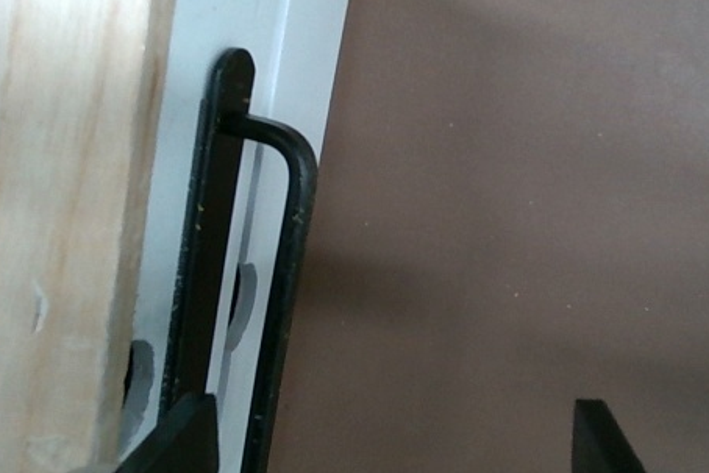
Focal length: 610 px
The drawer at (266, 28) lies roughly 14.8 centimeters from the fingertips.
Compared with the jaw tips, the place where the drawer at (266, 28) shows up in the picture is higher.
